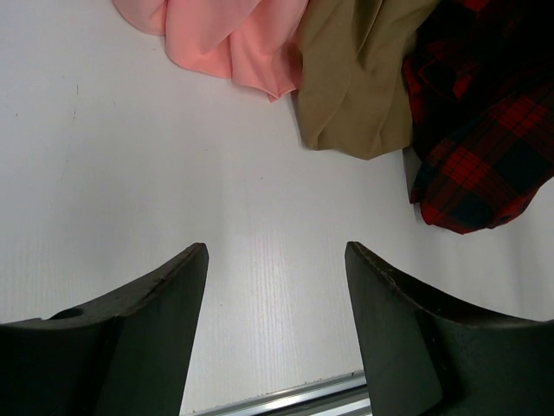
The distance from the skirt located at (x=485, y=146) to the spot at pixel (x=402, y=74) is 129 mm.
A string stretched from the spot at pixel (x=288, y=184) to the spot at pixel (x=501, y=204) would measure 249 mm.
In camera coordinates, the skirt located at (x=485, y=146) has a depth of 376 mm.
